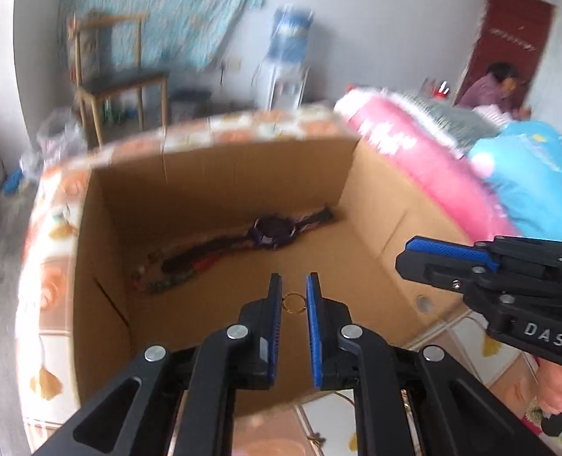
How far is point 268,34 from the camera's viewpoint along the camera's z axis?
1.420 metres

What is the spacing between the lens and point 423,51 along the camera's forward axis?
175.3cm

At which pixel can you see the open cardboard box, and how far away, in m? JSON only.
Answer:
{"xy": [223, 183], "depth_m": 0.263}

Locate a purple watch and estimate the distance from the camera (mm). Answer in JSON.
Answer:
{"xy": [273, 232], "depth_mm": 293}

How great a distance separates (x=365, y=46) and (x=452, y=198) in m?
1.872

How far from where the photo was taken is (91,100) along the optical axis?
75.7cm

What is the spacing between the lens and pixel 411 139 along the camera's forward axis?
503mm

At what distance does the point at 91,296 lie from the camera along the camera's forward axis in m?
0.142

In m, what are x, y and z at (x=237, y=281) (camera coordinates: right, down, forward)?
(-0.044, 0.054, 0.260)

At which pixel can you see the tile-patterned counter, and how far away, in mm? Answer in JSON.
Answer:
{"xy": [323, 412], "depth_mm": 179}

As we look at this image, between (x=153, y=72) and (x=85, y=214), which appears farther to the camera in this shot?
(x=153, y=72)

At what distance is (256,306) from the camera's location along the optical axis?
9.2 centimetres

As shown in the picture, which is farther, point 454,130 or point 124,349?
point 454,130

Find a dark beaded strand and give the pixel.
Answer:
[189,264]

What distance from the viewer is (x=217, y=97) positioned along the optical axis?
5.427 ft

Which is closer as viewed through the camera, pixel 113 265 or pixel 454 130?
pixel 113 265

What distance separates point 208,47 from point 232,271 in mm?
1647

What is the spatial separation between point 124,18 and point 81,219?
137.1cm

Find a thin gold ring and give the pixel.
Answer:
[292,302]

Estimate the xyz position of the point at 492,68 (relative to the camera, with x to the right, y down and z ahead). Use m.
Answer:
(1.511, -1.138, 1.177)

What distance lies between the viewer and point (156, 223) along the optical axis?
25.9cm

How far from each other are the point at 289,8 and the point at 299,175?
5.063 feet
